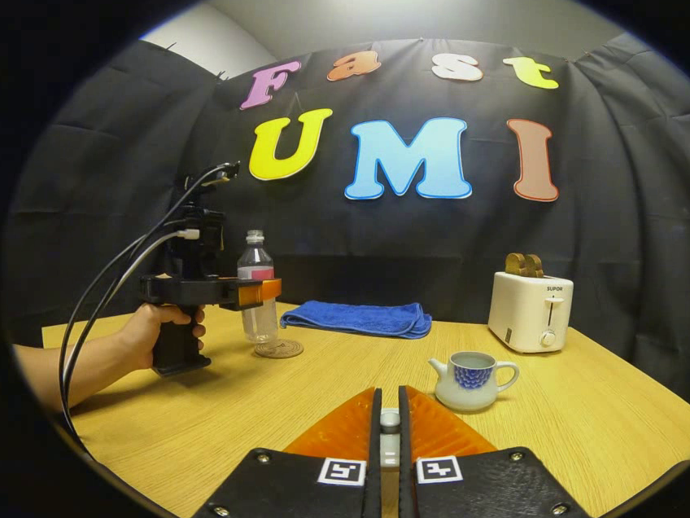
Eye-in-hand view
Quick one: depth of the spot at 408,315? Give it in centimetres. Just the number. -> 60.5
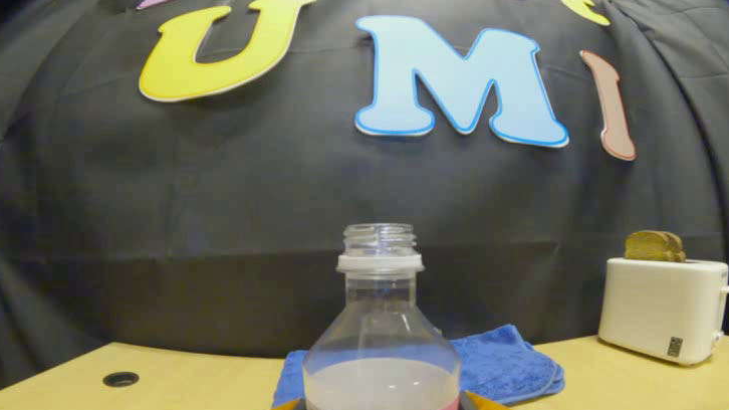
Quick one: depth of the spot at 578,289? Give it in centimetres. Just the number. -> 47.0
